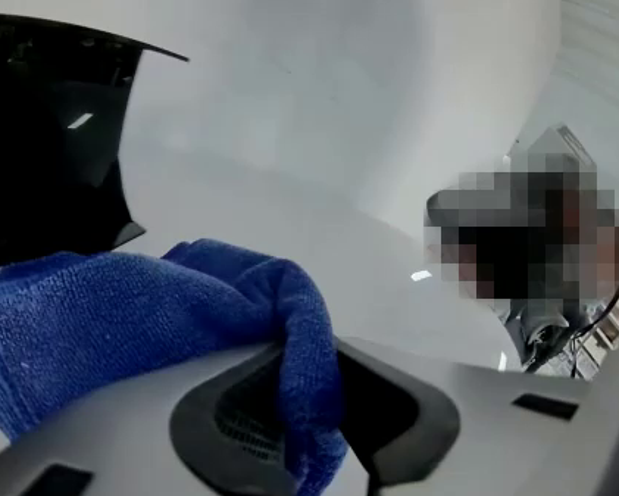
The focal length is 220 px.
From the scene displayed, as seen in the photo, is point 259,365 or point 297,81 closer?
point 259,365

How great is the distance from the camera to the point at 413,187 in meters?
0.603

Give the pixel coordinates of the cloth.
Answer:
[125,312]

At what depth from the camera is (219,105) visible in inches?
10.94

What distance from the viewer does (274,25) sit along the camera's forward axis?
0.745 feet

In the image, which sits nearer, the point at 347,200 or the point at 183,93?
the point at 183,93

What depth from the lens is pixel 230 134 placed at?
0.319 meters

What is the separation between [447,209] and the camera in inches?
5.13

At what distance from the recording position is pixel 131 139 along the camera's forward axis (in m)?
0.242

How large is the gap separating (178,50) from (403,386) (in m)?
0.381

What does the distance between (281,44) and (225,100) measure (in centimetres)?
12.1

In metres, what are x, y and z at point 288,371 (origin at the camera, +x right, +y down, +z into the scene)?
(-0.008, 0.052, 0.088)

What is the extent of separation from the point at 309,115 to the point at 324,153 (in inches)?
3.60

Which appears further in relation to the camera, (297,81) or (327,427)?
(297,81)

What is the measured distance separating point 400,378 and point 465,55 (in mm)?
772

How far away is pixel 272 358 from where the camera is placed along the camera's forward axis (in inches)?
3.52

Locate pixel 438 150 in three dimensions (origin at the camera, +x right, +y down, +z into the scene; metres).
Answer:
(0.394, -0.288, 0.582)

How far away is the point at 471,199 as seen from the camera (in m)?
0.122
